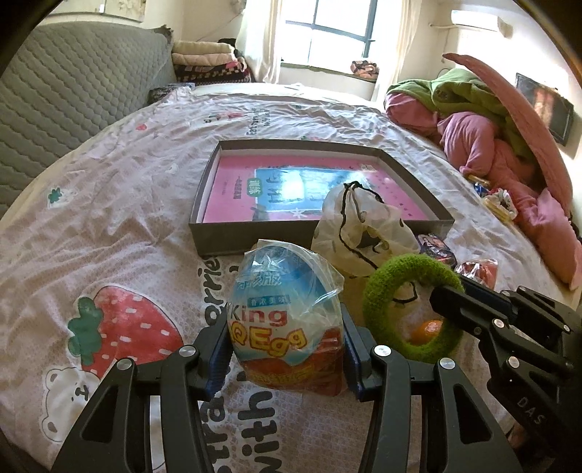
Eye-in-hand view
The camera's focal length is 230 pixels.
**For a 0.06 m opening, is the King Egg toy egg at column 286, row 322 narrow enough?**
Yes.

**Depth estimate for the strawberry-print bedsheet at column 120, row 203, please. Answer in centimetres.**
It's about 22.8 cm away.

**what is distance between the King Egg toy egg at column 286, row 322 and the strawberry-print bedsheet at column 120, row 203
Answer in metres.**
I get 0.277 m.

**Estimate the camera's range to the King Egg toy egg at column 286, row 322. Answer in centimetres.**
It's roughly 7.6 cm from the lens.

